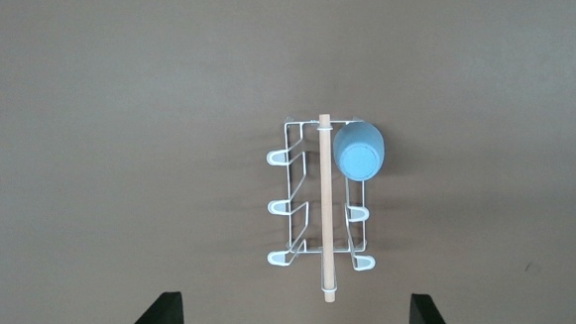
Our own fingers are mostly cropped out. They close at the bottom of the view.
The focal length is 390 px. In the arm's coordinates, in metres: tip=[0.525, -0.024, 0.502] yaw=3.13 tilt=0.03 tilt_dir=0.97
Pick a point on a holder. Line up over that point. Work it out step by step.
Holder: pixel (327, 211)
Where the gripper would land: (319, 174)
Error right in the picture ≈ 0.013 m
Error up in the picture ≈ -0.028 m
Picture right, in the arm's axes = (cos(yaw), sin(yaw)) = (cos(3.13), sin(3.13)) = (-1.000, 0.012)
Picture up, in the arm's axes = (-sin(yaw), cos(yaw)) = (-0.012, -1.000)
Move = error right × picture right + error up × picture up = 0.013 × (-1.000, 0.012) + (-0.028) × (-0.012, -1.000) = (-0.013, 0.028) m
Goal = tip + move = (0.525, -0.024) + (-0.013, 0.028) = (0.512, 0.004) m
Distance to move = √((-0.013)² + 0.028²) = 0.031 m
Lined up before the move (within 0.02 m)? 0.031 ≥ 0.02, so no
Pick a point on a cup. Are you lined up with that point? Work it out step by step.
Cup: pixel (358, 149)
Where the gripper would land: (319, 174)
Error right in the picture ≈ 0.054 m
Error up in the picture ≈ 0.052 m
Picture right, in the arm's axes = (cos(yaw), sin(yaw)) = (cos(3.13), sin(3.13)) = (-1.000, 0.012)
Picture up, in the arm's axes = (-sin(yaw), cos(yaw)) = (-0.012, -1.000)
Move = error right × picture right + error up × picture up = 0.054 × (-1.000, 0.012) + 0.052 × (-0.012, -1.000) = (-0.055, -0.051) m
Goal = tip + move = (0.525, -0.024) + (-0.055, -0.051) = (0.470, -0.075) m
Distance to move = √((-0.055)² + (-0.051)²) = 0.075 m
Lined up (within 0.02 m)? 0.075 ≥ 0.02, so no
